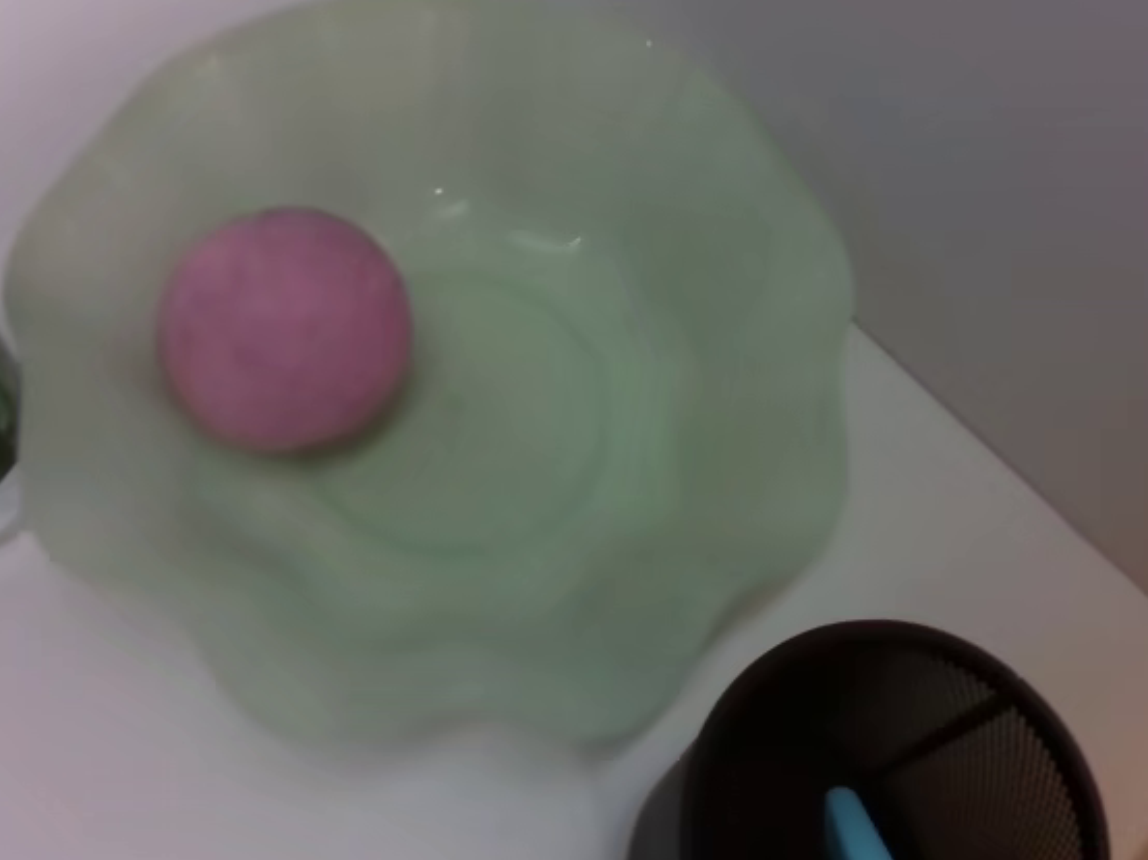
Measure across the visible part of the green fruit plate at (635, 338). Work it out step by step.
True span ≈ 20.6 cm
Opposite edges: (21, 355), (842, 376)
Span in the image = √((842 - 21)² + (376 - 355)²) = 821 px
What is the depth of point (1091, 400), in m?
0.34
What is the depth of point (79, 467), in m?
0.30
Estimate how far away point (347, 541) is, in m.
0.35
